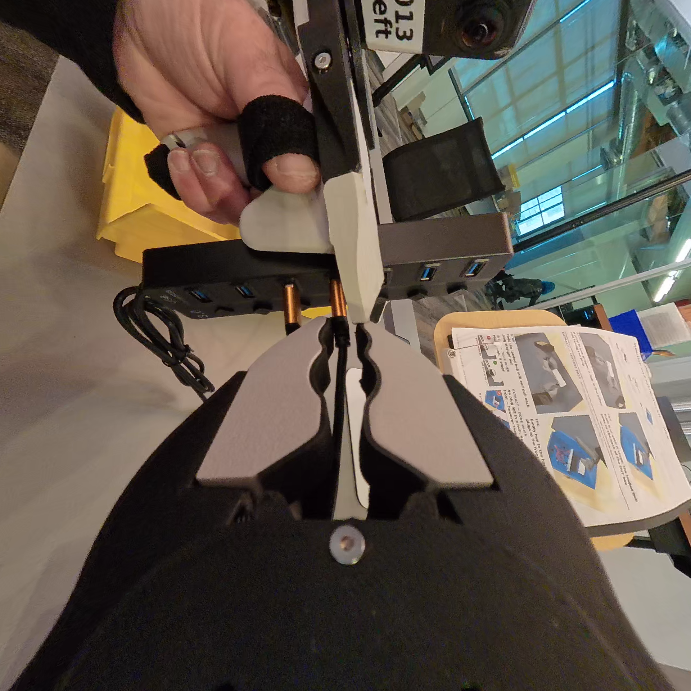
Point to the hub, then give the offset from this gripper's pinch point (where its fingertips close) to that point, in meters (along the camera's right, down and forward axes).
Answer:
[224,272], offset (-0.054, -0.022, -0.015)

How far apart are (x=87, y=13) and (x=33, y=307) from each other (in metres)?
0.198

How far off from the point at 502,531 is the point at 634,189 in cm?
555.2

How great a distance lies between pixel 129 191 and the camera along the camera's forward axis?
25.8 centimetres

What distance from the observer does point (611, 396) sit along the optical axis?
0.453 m

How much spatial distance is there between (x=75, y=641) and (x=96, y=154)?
0.399 m

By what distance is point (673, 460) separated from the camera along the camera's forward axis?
19.08 inches

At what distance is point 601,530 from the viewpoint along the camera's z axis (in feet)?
1.230

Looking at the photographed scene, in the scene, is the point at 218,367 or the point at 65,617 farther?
the point at 218,367

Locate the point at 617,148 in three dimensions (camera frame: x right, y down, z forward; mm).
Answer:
(4578, -3324, 4881)

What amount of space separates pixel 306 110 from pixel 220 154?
0.170 ft

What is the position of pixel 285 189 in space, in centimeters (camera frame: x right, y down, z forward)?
(-2.5, -6.4, 11.9)

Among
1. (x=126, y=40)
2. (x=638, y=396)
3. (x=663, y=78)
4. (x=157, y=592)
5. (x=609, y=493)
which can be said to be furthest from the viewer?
(x=663, y=78)

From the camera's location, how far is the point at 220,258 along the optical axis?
130mm

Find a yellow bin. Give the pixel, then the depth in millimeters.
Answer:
(142, 209), 215 millimeters

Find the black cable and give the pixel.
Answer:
(340, 392)

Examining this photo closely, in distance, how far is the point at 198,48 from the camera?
0.119 m

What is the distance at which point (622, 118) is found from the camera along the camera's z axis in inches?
176.89

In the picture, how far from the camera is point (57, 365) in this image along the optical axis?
0.737ft

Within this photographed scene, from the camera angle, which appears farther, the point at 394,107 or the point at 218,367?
the point at 394,107
